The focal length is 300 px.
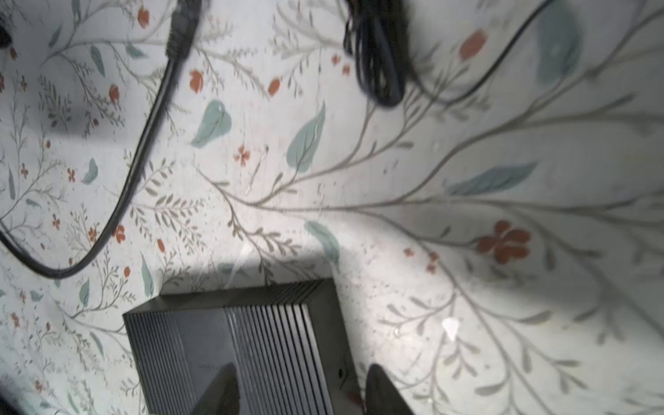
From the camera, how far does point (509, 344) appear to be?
0.406ft

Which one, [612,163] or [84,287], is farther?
[84,287]

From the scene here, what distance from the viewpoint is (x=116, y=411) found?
0.825 feet

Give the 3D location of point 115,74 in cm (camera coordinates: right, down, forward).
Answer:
(-14.6, -8.4, 18.8)

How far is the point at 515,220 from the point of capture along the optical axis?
0.383 ft

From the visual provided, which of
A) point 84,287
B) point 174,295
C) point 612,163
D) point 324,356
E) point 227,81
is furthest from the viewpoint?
point 84,287

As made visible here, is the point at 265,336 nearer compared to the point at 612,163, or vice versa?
the point at 612,163

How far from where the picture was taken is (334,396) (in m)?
0.130

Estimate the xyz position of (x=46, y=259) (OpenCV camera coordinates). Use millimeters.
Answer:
(-277, 47, 263)

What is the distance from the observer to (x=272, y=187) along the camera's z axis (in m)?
0.154

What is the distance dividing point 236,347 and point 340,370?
0.052 meters

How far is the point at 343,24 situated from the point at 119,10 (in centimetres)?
15.4

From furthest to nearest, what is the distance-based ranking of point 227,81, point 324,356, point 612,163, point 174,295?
point 174,295 → point 227,81 → point 324,356 → point 612,163

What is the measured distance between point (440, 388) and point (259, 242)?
0.107 meters

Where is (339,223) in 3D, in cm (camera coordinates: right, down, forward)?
(0.3, 0.7, 14.3)

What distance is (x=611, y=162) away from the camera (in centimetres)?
10.5

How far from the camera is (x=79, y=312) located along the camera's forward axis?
9.95 inches

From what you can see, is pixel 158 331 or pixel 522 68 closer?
pixel 522 68

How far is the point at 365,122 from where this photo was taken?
0.131 metres

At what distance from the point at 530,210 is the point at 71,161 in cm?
30.3

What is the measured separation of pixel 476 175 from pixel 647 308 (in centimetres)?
6.4

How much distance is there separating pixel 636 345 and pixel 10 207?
0.467 m

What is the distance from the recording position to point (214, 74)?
0.157 m
